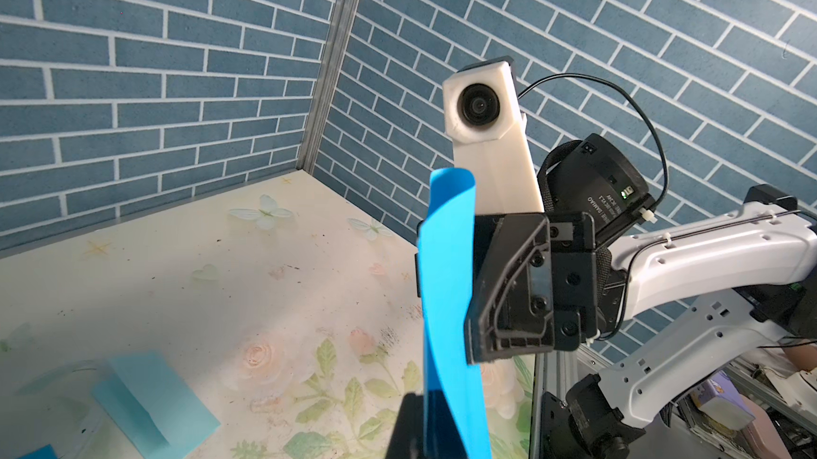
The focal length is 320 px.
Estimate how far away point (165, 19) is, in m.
0.437
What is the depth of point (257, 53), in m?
0.585
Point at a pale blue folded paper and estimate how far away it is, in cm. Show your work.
Position in the image: (154, 402)
Opposite edges: (112, 358), (191, 451)
Size in the image = sqrt((191 - 112)^2 + (451 - 358)^2) = 122 px
Actual size: about 13.7 cm
Depth = focal length * actual size / size in the image = 320 * 13.7 / 122 = 35.9 cm
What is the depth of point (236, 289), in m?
0.485
